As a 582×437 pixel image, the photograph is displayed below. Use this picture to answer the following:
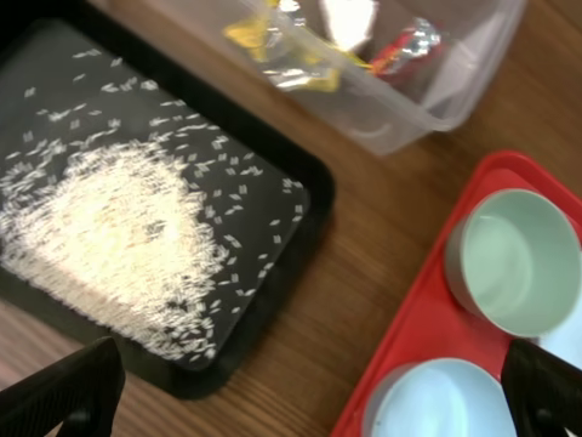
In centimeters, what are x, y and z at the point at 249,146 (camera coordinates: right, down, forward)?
(-3.3, -5.8, 31.8)

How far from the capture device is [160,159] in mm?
303

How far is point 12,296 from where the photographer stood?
0.24m

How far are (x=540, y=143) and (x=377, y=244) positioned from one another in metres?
0.22

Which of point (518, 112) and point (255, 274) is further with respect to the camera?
point (518, 112)

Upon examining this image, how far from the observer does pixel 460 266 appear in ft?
0.99

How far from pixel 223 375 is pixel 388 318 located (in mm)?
143

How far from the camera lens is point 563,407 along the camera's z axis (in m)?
0.07

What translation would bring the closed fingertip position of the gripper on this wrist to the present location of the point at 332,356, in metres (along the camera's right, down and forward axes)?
(0.028, 0.076, 0.216)

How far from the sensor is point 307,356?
0.31 metres

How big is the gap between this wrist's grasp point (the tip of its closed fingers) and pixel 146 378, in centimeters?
18.9

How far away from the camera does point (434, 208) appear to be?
1.152 ft

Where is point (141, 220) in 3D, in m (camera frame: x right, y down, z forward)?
(-0.108, 0.001, 0.293)

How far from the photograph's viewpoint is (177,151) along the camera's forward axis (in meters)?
0.31

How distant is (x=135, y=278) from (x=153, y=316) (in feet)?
0.10

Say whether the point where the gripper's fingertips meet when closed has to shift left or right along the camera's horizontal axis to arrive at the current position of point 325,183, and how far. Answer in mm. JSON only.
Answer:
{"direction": "right", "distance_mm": 21}

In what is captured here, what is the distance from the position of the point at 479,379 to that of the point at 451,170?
183 mm

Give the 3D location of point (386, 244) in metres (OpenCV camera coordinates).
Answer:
(0.082, 0.023, 0.335)

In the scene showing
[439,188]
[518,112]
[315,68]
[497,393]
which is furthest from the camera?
[518,112]

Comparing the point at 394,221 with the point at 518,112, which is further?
the point at 518,112

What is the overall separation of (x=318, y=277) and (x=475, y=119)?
0.735 ft

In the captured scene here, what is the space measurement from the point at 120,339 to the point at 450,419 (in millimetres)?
263

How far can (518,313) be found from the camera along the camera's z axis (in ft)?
1.06

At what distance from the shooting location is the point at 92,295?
278 millimetres

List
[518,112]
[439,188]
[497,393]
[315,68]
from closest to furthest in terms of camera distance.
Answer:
1. [315,68]
2. [497,393]
3. [439,188]
4. [518,112]

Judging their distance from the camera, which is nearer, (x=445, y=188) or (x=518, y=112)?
(x=445, y=188)

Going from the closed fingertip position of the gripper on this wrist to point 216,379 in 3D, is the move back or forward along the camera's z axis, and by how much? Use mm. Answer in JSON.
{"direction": "forward", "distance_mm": 169}
